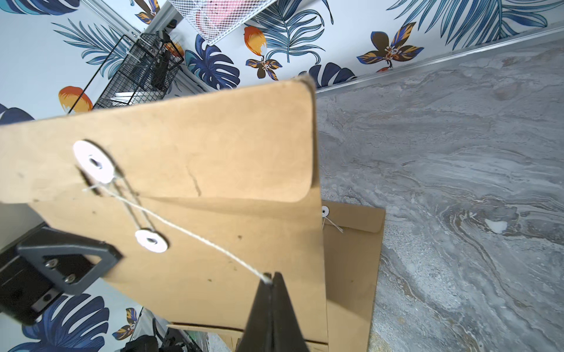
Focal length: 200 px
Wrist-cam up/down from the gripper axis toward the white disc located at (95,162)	Up.
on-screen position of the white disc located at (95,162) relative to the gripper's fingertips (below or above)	Above.
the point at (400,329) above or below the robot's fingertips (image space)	Below.
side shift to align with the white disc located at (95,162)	Left: 9.9 centimetres.
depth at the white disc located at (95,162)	10.8 centimetres.
